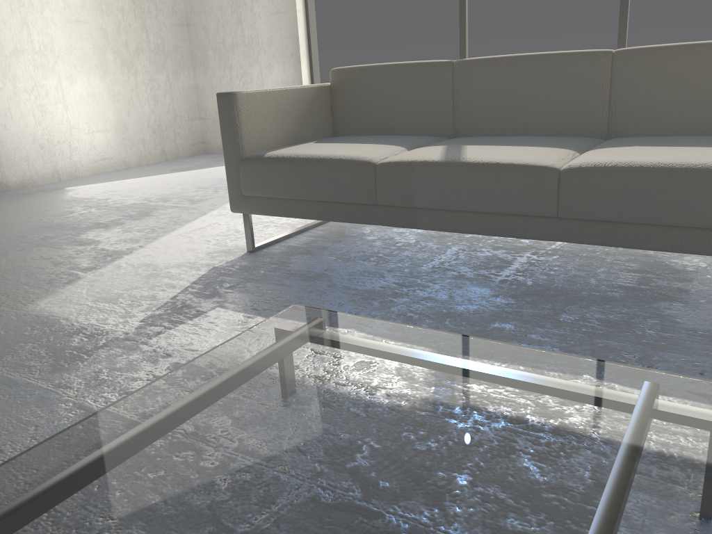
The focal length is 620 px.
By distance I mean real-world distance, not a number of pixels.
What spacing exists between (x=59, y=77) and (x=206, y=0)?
1.41 m

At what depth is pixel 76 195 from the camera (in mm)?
3836

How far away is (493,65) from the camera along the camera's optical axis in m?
2.24

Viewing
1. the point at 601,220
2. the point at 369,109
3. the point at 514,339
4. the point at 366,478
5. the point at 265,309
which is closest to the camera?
the point at 366,478

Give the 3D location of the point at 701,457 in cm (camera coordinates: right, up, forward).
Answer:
(40, -22, 71)

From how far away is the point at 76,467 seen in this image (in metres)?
0.76

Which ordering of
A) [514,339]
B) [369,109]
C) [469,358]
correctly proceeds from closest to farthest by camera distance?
[469,358], [514,339], [369,109]

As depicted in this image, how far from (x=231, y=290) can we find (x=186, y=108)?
3.93 metres

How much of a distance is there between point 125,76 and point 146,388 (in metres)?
4.51

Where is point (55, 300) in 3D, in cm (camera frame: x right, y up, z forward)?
(-95, -11, 195)

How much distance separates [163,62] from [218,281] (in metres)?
3.76

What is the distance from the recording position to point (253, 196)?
2.26 meters

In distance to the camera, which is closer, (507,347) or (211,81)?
(507,347)

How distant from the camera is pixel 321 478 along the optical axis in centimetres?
71

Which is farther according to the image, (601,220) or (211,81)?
(211,81)

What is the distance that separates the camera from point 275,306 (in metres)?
1.79

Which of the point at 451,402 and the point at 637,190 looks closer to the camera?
the point at 451,402

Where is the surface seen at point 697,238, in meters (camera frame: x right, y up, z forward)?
(0.83, 0.07, 1.51)

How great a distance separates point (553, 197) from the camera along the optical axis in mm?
1655

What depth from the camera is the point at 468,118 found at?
7.69 ft

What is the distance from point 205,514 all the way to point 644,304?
1.35 metres

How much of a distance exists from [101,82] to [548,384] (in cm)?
468

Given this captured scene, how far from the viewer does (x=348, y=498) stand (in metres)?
0.67
